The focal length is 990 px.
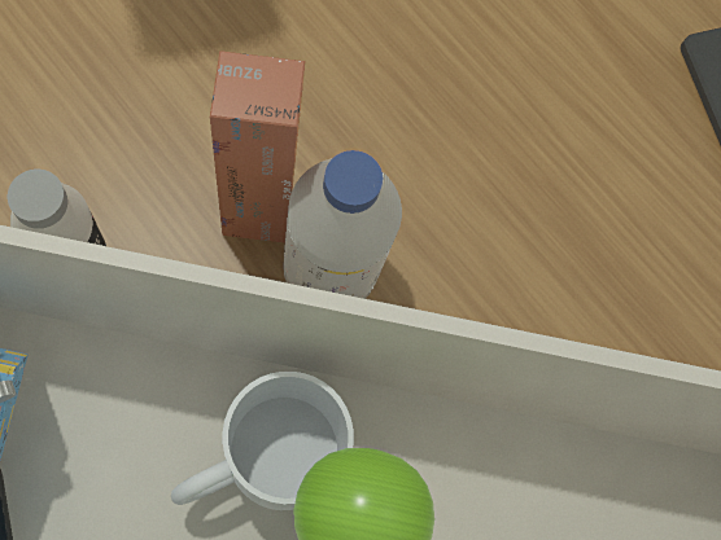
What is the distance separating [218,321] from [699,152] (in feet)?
1.231

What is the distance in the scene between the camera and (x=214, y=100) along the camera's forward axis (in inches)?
18.86

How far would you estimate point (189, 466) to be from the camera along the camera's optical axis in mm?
611

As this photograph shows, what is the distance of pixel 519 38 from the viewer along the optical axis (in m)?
0.722

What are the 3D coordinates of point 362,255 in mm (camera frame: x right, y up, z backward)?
(1, 8, -540)

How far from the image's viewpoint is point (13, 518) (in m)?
0.592

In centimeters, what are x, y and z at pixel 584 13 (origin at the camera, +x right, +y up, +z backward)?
(16.5, 19.0, -73.3)

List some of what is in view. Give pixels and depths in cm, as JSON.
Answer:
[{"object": "mug", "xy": [274, 439], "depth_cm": 61.7}]

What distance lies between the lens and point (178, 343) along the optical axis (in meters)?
0.632

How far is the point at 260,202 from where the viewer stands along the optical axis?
589 millimetres

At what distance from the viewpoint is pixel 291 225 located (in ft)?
1.795

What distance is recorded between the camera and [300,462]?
24.22 inches
